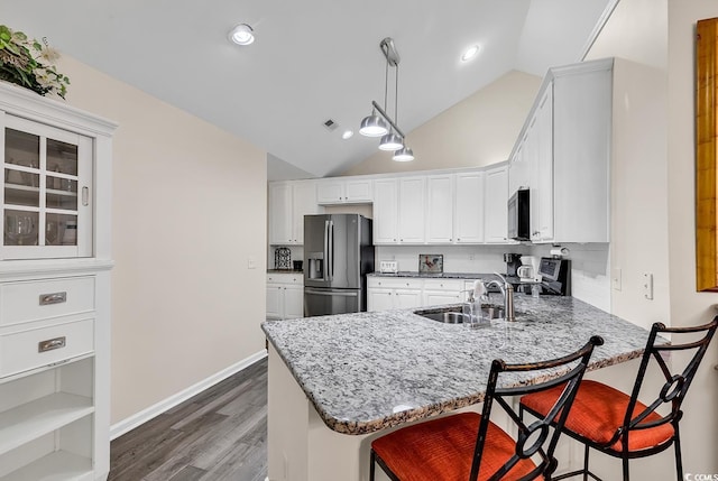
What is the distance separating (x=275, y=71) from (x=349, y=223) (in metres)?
2.28

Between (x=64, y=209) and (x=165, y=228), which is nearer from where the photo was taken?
(x=64, y=209)

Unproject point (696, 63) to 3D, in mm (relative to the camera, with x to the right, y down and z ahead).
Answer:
(1479, -777, 1515)

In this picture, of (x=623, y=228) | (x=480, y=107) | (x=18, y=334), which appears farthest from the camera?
(x=480, y=107)

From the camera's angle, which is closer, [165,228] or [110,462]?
[110,462]

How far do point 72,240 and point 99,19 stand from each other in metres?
1.26

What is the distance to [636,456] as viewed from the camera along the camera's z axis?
115cm

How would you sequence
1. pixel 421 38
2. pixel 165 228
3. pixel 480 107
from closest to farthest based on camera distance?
1. pixel 165 228
2. pixel 421 38
3. pixel 480 107

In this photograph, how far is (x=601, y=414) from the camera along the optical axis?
1.25 meters

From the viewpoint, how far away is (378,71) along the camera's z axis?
3434mm

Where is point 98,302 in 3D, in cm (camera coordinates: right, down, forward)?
(-131, 31, 174)

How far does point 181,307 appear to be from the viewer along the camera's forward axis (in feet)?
9.39

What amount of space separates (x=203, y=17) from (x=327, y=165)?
3.06 meters

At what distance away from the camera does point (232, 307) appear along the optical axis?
3467 mm

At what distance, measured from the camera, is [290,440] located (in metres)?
1.36

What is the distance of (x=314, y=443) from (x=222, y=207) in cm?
269

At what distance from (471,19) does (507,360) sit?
10.9 ft

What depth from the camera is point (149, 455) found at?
6.85 feet

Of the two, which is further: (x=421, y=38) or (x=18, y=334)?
(x=421, y=38)

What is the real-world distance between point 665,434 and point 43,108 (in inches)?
109

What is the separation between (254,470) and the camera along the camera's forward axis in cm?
195

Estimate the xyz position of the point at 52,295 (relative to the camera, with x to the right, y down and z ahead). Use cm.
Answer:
(-138, 25, 155)

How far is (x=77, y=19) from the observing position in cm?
188
